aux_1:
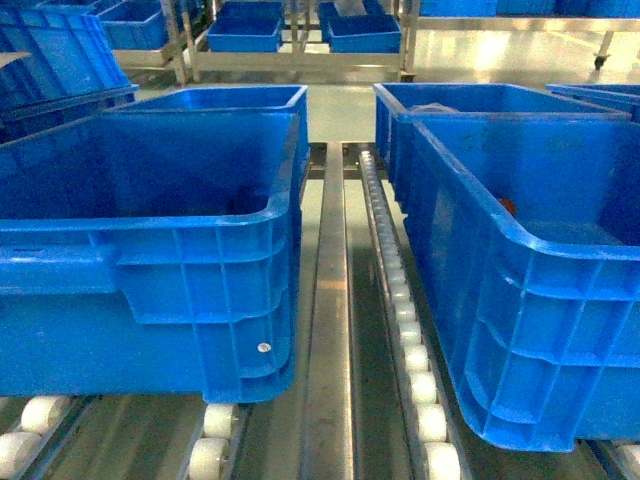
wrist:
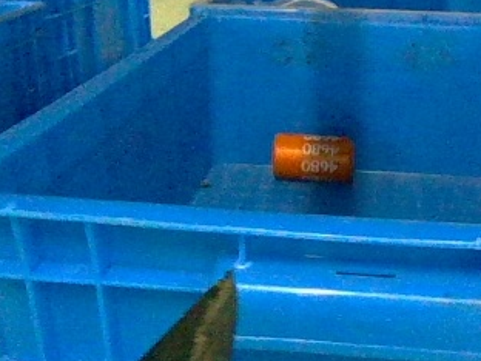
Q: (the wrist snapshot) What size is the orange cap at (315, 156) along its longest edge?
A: Around 0.080 m.
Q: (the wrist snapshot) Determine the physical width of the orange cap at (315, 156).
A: Around 0.047 m.
